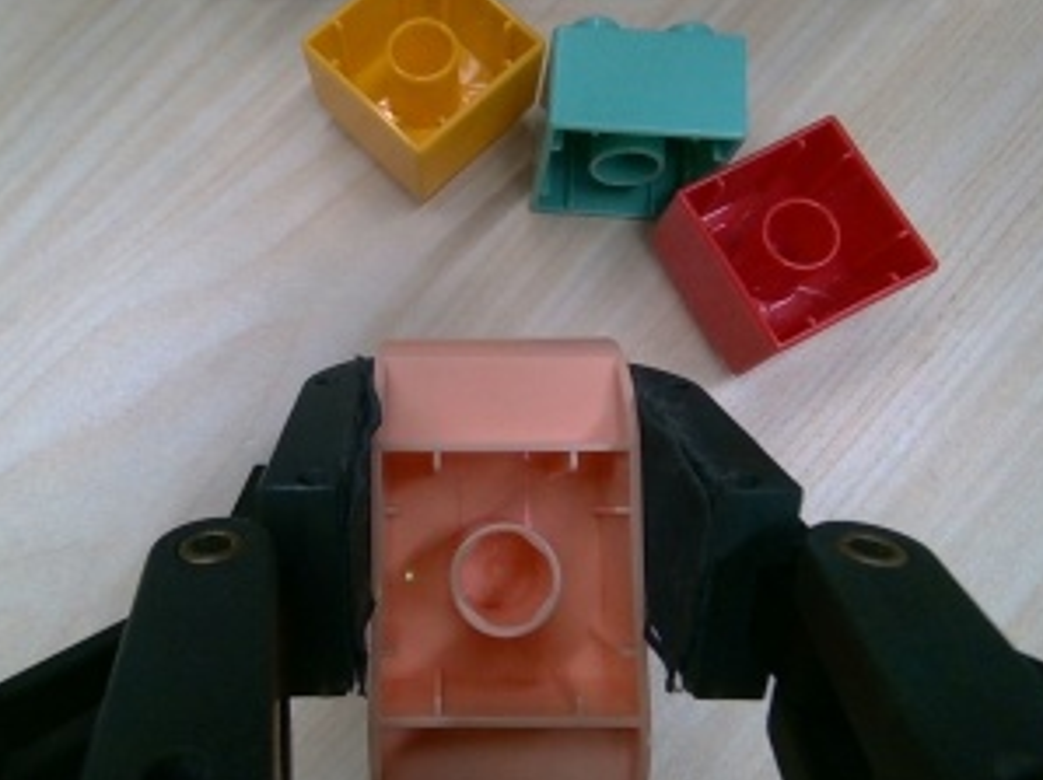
Sorting items by how far they are from the camera, closest first, does the salmon-pink plastic building brick at (509, 711) come after the red block at (785, 239)?
No
If you slide a sheet of paper down over the printed photo from its top edge, which of the salmon-pink plastic building brick at (509, 711) or the red block at (785, 239) gets hidden first?
The red block
Suppose a hand passes sideways just in front of the lens, blocking the red block at (785, 239) later than the salmon-pink plastic building brick at (509, 711). From which side, left or right, did it enter?
Left
Which way, right or left in the camera's view, would the red block at (785, 239) move if kicked on the side turned away from the salmon-pink plastic building brick at (509, 711)?
Left
Suppose the photo is turned upside down. Does the red block at (785, 239) end up nearer the bottom than the salmon-pink plastic building brick at (509, 711)?
Yes
